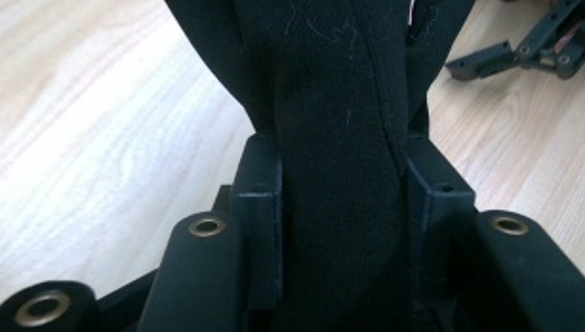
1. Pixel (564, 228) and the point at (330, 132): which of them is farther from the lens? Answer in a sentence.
I think pixel (564, 228).
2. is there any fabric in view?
yes, there is
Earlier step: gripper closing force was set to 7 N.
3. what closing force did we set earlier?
7 N
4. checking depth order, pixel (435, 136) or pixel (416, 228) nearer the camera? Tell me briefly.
pixel (416, 228)
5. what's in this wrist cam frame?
A black gripper's jaws are on either side of a piece of black fabric above a light wood-look surface.
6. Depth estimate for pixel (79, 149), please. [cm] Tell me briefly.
Depth: 24.4 cm.
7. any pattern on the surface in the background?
It has a pale wood-grain pattern.
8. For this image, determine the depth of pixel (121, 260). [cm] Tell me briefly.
Close to 22.7 cm.
